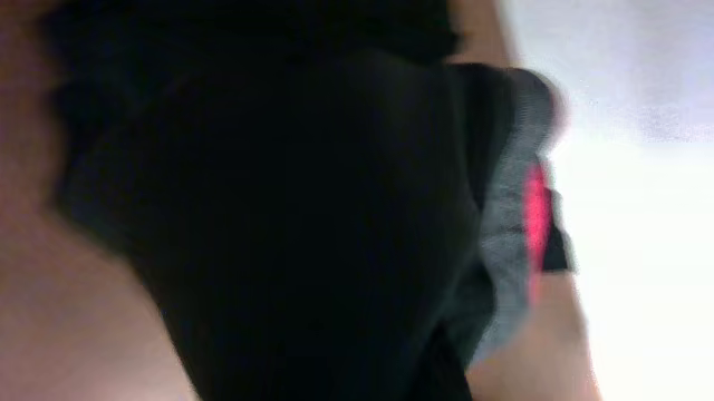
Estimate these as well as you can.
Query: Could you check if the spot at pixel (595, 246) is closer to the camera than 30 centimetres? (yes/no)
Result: no
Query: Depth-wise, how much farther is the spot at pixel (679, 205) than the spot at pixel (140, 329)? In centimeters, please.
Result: 16.4 centimetres
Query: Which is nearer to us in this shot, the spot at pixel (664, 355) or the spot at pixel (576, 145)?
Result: the spot at pixel (576, 145)
